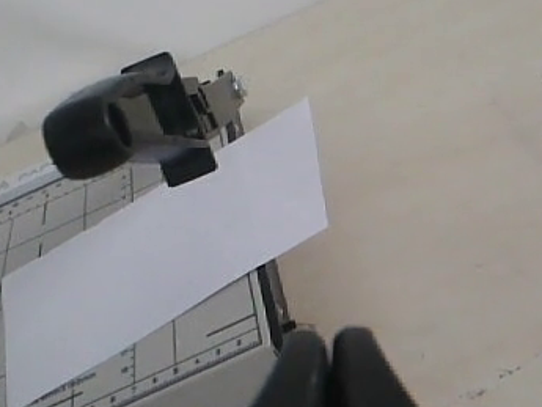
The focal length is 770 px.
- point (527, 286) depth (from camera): 34 cm
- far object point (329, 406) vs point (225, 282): Point (225, 282)
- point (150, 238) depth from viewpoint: 42 cm
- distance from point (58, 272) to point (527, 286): 24 cm
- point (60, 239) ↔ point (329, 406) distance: 38 cm
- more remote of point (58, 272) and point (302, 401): Point (58, 272)
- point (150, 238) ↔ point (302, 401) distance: 33 cm
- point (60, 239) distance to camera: 45 cm
